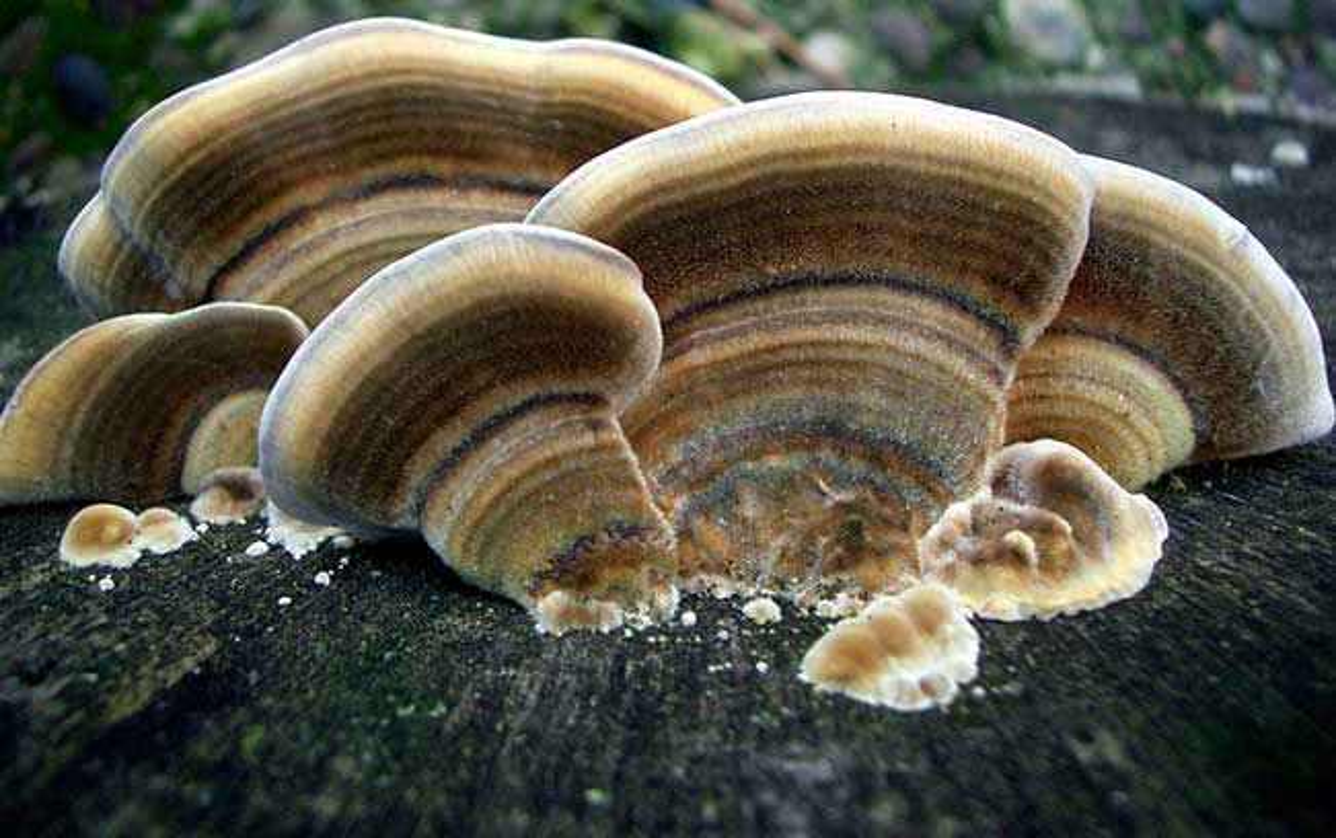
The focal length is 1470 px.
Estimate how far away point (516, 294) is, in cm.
9.1
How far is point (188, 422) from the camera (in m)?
0.115
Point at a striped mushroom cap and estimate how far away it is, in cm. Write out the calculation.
Pixel: (356, 161)
Edges: (66, 247), (720, 87)
Apparent size = √((720 − 66)² + (247 − 87)²) = 673 px
Real size ≈ 5.0 cm
Distance from the camera = focal length × real size ÷ apparent size = 1470 × 5.0 ÷ 673 = 10.9 cm
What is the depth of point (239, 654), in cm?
9.7
